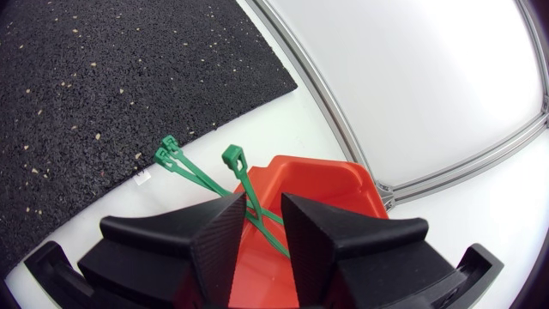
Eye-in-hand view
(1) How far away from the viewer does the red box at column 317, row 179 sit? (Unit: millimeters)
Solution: 155 millimeters.
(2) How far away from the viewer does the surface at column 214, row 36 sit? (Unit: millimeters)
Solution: 241 millimeters.
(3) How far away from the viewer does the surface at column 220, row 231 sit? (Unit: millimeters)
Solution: 64 millimeters.
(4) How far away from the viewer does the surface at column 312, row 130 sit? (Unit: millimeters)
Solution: 374 millimeters.
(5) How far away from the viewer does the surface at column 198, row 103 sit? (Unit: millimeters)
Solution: 189 millimeters.
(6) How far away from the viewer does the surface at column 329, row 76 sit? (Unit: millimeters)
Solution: 442 millimeters.
